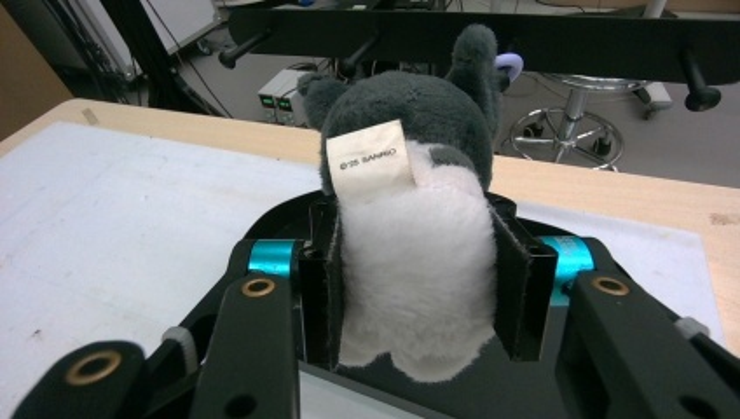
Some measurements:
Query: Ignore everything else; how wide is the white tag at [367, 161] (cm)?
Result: Probably around 2.0 cm.
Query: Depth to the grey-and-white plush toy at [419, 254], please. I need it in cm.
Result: It's roughly 8.5 cm from the lens.
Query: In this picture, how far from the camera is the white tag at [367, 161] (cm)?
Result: That's 9.3 cm.
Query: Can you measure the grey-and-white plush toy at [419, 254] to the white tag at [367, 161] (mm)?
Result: Around 26 mm, point to point.
